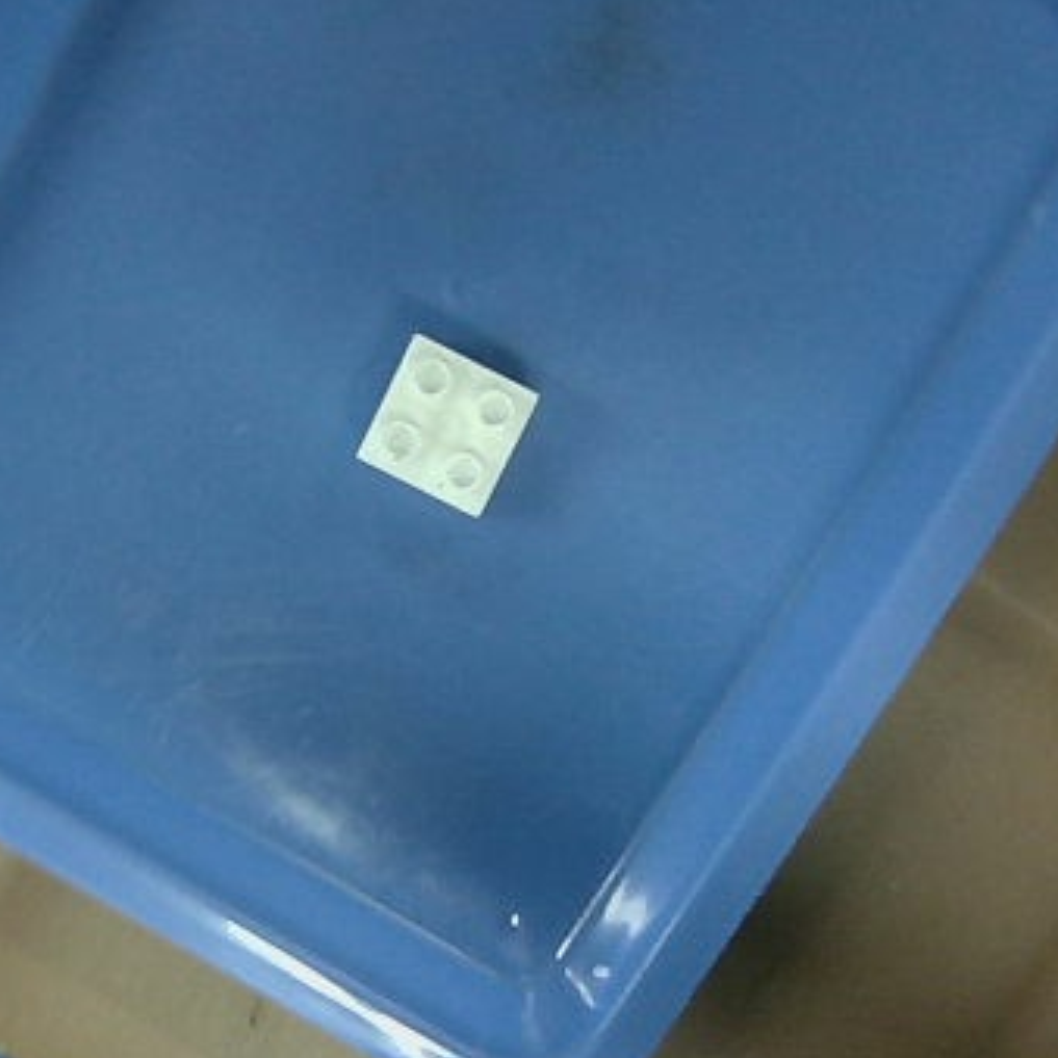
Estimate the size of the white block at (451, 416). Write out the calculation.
True size ≈ 3.2 cm
Opposite edges: (416, 488), (478, 362)
Size in pixels = √((478 − 416)² + (488 − 362)²) = 140 px
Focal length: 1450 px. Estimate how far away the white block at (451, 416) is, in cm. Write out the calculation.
Depth = focal length × true size / size in pixels = 1450 × 3.2 / 140 = 33.1 cm
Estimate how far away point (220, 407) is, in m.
0.356
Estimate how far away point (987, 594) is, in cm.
35.7
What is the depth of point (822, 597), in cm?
35.0
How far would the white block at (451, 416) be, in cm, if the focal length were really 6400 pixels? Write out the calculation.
Depth = focal length × true size / size in pixels = 6400 × 3.2 / 140 = 146.3 cm
